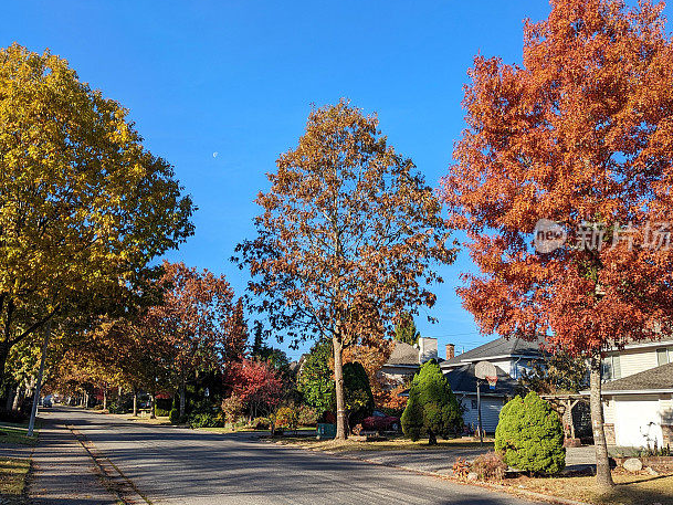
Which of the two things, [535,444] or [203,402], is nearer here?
[535,444]

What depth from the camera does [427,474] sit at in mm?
17595

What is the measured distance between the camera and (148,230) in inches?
908

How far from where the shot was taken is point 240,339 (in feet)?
179

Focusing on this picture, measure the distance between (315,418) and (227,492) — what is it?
32747mm

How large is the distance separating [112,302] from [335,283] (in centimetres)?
1008

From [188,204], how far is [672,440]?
23.5 m

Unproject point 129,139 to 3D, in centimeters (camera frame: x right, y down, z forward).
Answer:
(-801, -437, 2327)

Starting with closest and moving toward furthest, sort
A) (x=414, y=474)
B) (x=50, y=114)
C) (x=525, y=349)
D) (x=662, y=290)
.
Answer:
(x=662, y=290), (x=414, y=474), (x=50, y=114), (x=525, y=349)

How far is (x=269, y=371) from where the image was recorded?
4738cm

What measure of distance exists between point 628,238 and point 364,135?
19.0 metres

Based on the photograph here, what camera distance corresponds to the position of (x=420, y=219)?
1155 inches

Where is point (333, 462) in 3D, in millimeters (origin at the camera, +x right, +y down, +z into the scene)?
(-116, 7329, 21297)

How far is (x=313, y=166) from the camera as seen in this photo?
30.3 metres

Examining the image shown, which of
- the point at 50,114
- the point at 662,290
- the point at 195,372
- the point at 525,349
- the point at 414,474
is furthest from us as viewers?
the point at 195,372

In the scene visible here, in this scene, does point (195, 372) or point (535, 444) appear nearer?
point (535, 444)

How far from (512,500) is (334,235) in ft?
61.0

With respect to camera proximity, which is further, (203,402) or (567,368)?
(203,402)

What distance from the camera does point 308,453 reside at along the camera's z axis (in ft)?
85.8

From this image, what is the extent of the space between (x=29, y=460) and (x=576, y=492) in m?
14.4

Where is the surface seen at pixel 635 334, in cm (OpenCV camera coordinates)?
(693, 189, 1401)

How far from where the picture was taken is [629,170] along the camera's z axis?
14.0 metres

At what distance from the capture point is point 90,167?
2274 cm
